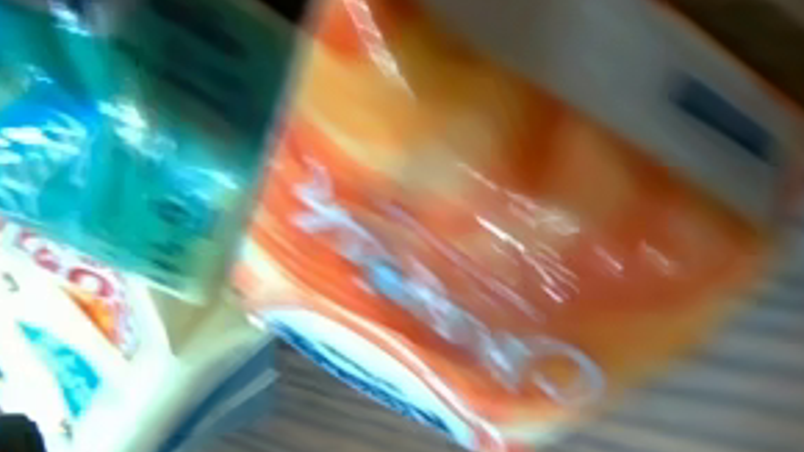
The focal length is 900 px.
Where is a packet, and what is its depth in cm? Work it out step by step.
Location: (530, 198)
Opposite edges: (306, 45), (698, 340)
Size in the image = sqrt((698 - 306)^2 + (340 - 45)^2) = 491 px
True size ≈ 5.1 cm
Distance from the camera = focal length * true size / size in the image = 900 * 5.1 / 491 = 9.3 cm
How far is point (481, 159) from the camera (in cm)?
8.8
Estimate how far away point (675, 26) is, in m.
0.096
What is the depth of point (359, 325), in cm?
11.3
